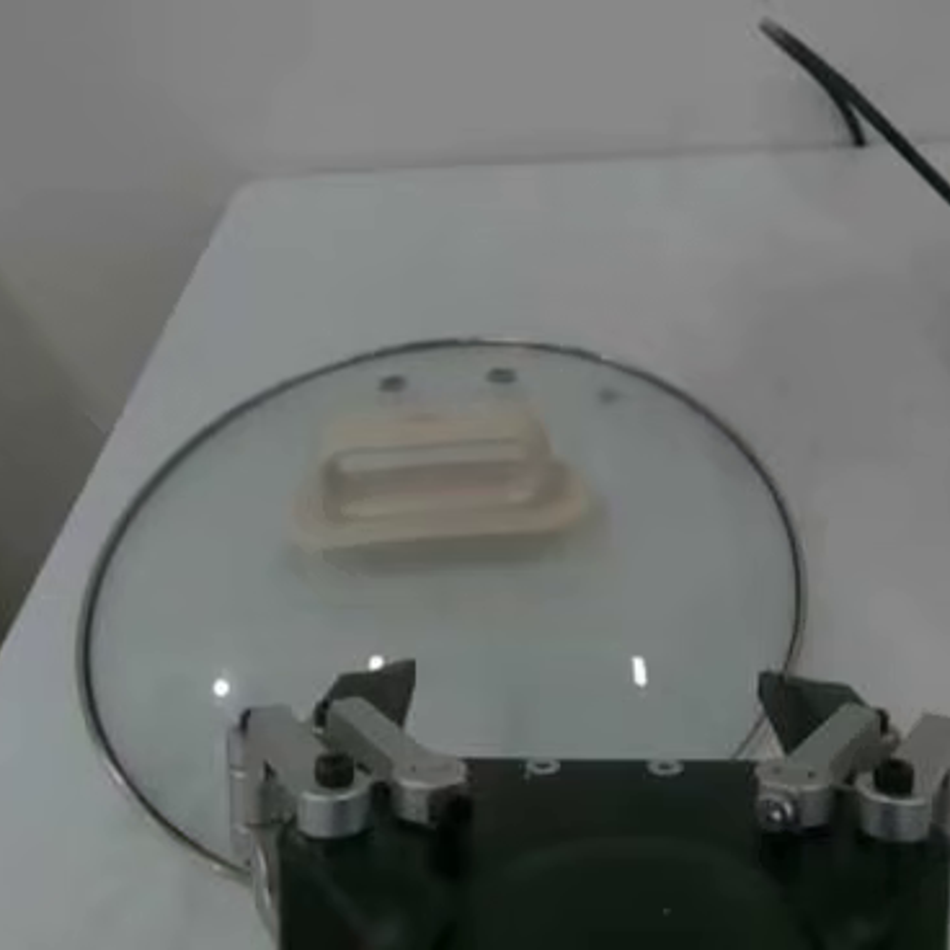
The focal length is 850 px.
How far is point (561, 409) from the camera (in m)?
0.41
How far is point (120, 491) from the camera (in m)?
0.38
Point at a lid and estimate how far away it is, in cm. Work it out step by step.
Location: (478, 509)
Edge pixels: (79, 659), (782, 503)
Span in pixels = sqrt((782 - 79)**2 + (659 - 503)**2) = 720 px
Physical span ~ 28.5 cm
Depth = focal length * physical span / span in pixels = 850 * 28.5 / 720 = 33.6 cm
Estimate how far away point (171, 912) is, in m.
0.26
